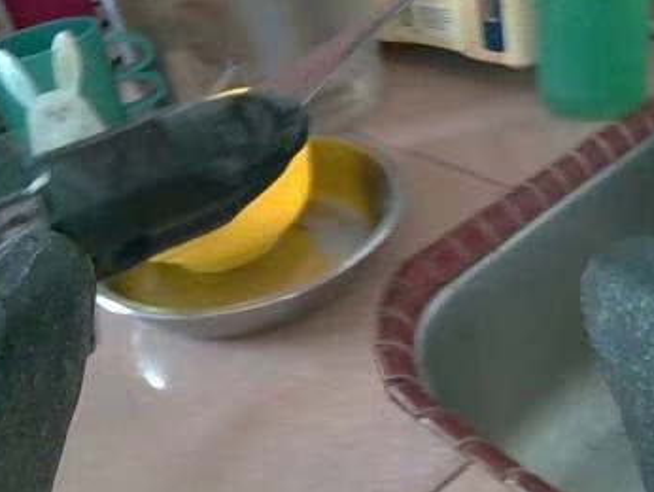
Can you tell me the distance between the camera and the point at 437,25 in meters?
0.50

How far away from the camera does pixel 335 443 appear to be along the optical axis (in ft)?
0.93

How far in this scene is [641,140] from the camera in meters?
0.44

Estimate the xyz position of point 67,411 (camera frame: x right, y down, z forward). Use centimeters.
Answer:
(-3.1, 2.0, 8.9)

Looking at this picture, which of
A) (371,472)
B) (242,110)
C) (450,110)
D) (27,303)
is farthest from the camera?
(450,110)

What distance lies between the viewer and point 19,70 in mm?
454

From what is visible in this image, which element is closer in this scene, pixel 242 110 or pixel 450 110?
pixel 242 110

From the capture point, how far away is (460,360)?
1.222 ft

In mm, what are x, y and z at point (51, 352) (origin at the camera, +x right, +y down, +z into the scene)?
(-30, 12, 82)

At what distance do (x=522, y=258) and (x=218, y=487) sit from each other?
19.9cm

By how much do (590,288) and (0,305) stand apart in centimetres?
7.2

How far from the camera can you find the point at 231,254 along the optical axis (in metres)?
0.37

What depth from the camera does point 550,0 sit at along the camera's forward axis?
1.367 feet

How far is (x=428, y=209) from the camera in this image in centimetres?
40.2

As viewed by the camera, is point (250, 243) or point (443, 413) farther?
point (250, 243)

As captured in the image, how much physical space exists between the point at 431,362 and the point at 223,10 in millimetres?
277

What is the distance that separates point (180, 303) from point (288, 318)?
0.204ft

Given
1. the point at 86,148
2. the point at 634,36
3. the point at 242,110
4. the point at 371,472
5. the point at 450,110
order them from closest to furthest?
the point at 86,148
the point at 242,110
the point at 371,472
the point at 634,36
the point at 450,110

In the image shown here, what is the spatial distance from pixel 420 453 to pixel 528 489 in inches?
1.49

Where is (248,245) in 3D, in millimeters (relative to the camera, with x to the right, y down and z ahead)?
(-38, -1, 364)

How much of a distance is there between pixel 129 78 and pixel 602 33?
11.59 inches

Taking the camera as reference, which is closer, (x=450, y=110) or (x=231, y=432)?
(x=231, y=432)

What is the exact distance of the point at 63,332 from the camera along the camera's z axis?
0.09m
